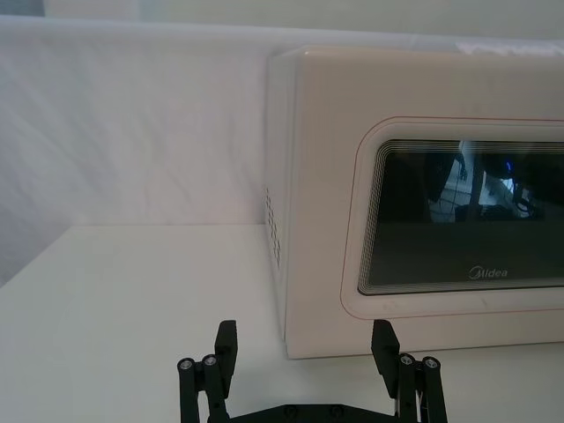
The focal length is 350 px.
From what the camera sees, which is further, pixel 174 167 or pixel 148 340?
pixel 174 167

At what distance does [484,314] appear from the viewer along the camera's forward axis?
0.966 feet

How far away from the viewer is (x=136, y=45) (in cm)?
45.5

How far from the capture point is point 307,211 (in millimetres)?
238

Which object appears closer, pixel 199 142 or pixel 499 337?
pixel 499 337

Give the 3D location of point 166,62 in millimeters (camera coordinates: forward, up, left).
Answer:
(466, 201, 160)

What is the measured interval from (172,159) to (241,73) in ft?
0.532

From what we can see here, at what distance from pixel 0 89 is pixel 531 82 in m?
0.594

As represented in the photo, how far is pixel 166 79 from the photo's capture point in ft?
1.559

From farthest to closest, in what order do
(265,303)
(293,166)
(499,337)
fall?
(265,303) > (499,337) > (293,166)

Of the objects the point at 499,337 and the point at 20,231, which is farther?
the point at 20,231

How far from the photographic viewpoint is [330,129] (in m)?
0.215

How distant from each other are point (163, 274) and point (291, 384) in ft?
0.720

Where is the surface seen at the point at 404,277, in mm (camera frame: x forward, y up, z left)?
(275, -52, -95)

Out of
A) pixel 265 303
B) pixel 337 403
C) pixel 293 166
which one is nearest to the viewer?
pixel 293 166

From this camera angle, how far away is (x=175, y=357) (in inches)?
12.31

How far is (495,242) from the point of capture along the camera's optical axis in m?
0.274

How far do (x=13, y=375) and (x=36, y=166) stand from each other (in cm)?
33.2

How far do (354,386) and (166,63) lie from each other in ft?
1.457

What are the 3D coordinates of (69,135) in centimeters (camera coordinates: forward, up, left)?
(49.4, 10.9, 30.8)

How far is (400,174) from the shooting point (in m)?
0.239

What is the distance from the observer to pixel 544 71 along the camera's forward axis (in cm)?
21.4

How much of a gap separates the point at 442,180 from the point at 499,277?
10.9cm
